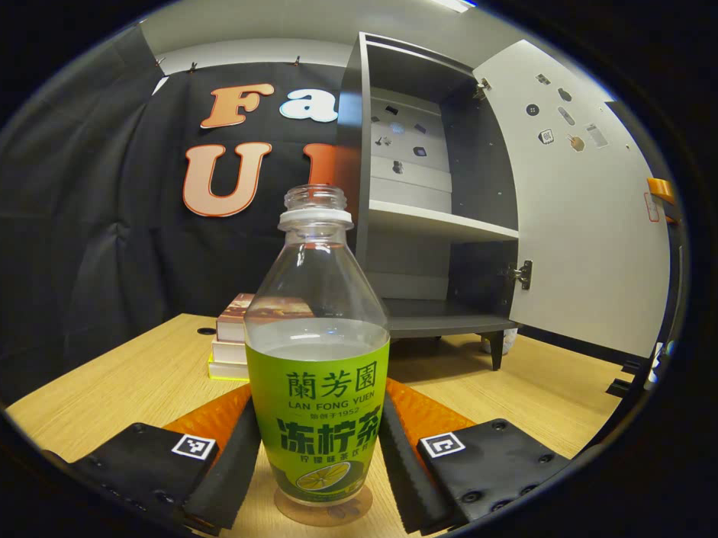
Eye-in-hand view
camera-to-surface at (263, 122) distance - 664mm
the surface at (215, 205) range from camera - 644mm
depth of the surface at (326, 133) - 719mm
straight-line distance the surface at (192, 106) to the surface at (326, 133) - 582mm
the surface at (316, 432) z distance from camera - 80mm
